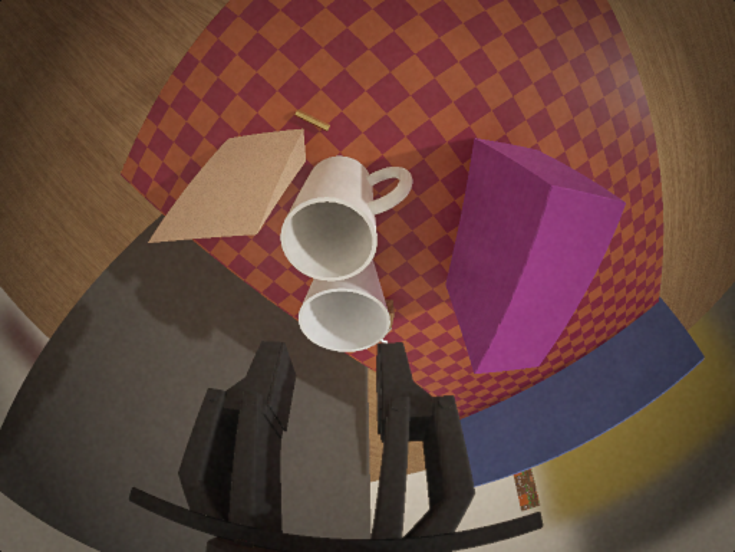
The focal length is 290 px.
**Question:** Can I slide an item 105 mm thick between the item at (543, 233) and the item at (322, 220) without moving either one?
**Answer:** No

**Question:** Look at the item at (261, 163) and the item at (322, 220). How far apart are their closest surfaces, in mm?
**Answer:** Approx. 11 mm

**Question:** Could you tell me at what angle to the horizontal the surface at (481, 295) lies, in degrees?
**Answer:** Approx. 90 deg

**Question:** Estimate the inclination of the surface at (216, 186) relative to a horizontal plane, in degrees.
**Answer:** Approx. 78 deg

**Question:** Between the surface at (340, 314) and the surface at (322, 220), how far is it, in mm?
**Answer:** Approx. 107 mm

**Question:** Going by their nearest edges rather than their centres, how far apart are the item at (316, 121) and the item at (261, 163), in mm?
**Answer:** Approx. 9 mm

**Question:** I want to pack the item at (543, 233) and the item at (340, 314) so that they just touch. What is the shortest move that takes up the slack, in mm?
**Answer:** Approx. 82 mm

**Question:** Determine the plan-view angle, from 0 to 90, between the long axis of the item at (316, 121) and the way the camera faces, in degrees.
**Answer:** Approx. 58 deg

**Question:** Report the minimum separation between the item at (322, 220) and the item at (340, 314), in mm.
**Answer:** Approx. 20 mm

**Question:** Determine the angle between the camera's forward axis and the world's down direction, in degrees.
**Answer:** Approx. 37 deg

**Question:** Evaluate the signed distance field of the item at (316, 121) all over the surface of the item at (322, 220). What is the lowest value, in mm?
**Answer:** Approx. 27 mm

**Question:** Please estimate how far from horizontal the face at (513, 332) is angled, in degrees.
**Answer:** Approx. 0 deg

